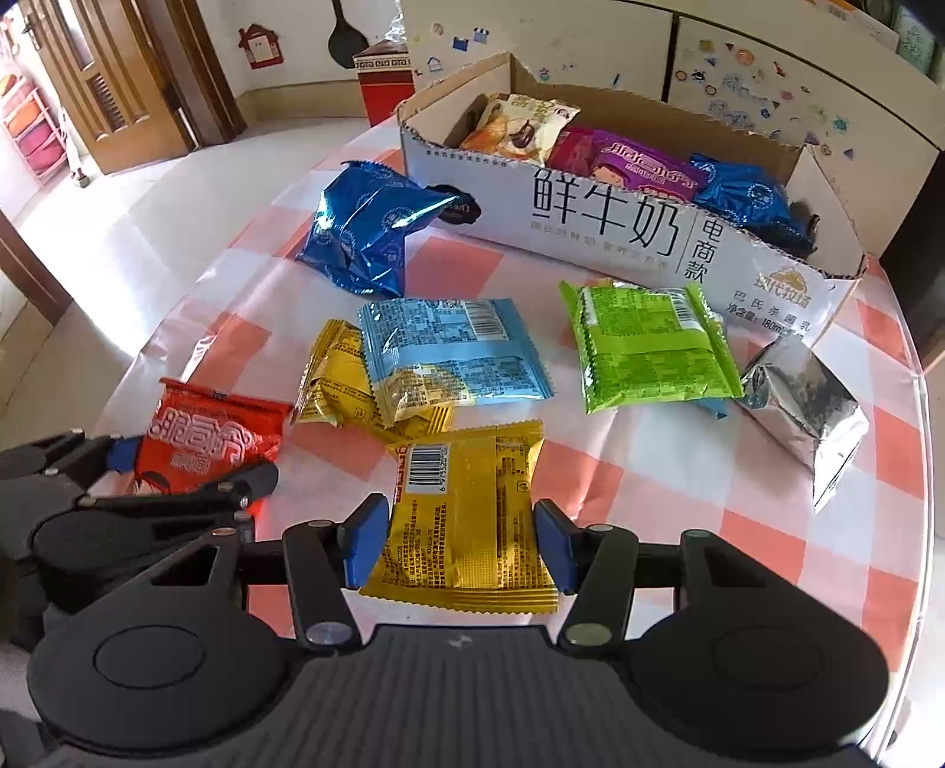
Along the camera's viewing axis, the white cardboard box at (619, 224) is 21.3 cm out.
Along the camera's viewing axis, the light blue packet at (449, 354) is 21.1 cm out.
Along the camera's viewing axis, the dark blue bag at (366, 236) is 22.7 cm out.
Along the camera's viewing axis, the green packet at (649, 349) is 19.1 cm out.
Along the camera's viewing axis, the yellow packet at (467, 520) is 13.9 cm out.
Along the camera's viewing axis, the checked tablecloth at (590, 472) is 19.6 cm out.
